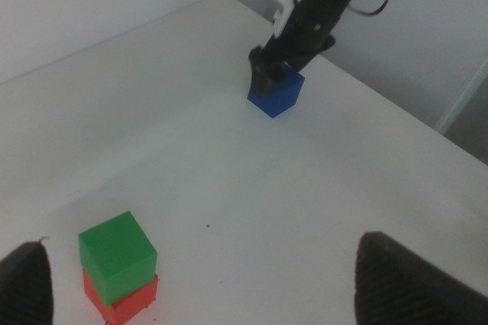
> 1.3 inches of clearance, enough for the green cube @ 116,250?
nope
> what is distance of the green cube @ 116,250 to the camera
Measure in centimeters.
43.3
